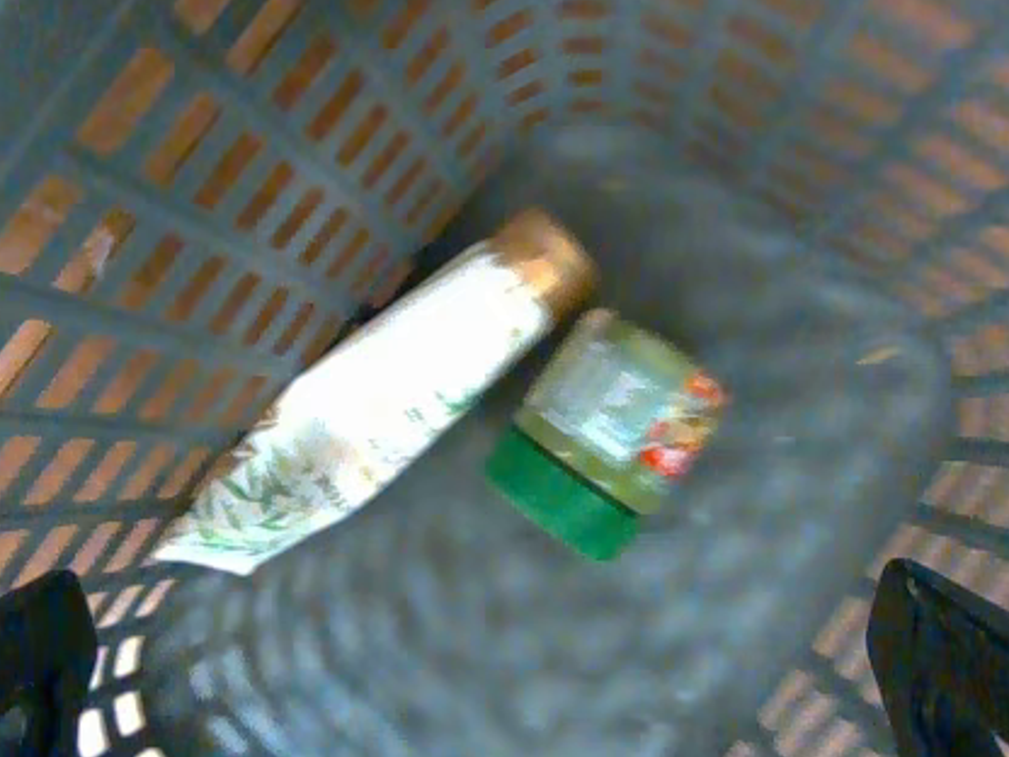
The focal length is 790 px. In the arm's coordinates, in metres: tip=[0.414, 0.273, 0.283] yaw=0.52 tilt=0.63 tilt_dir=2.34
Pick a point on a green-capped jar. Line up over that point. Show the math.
Green-capped jar: pixel (607, 428)
Where the gripper would land: (577, 505)
Offset right in the image ≈ 0.012 m
Offset up in the image ≈ 0.029 m
Image right, in the arm's axes = (cos(yaw), sin(yaw)) = (cos(0.52), sin(0.52)) = (0.868, 0.497)
Image up, in the arm's axes = (-sin(yaw), cos(yaw)) = (-0.497, 0.868)
Move = offset right × image right + offset up × image up = 0.012 × (0.868, 0.497) + 0.029 × (-0.497, 0.868) = (-0.004, 0.031) m
New position = tip + move = (0.414, 0.273) + (-0.004, 0.031) = (0.410, 0.304) m
Length of the move = √((-0.004)² + 0.031²) = 0.031 m
Lined up before the move (within 0.02 m)? 0.031 ≥ 0.02, so no
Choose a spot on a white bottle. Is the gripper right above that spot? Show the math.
White bottle: pixel (413, 389)
Where the gripper would land: (577, 505)
Offset right in the image ≈ -0.069 m
Offset up in the image ≈ 0.045 m
Image right, in the arm's axes = (cos(yaw), sin(yaw)) = (cos(0.52), sin(0.52)) = (0.868, 0.497)
Image up, in the arm's axes = (-sin(yaw), cos(yaw)) = (-0.497, 0.868)
Move = offset right × image right + offset up × image up = -0.069 × (0.868, 0.497) + 0.045 × (-0.497, 0.868) = (-0.082, 0.005) m
New position = tip + move = (0.414, 0.273) + (-0.082, 0.005) = (0.332, 0.278) m
Length of the move = √((-0.082)² + 0.005²) = 0.082 m
Lined up (within 0.02 m)? 0.082 ≥ 0.02, so no
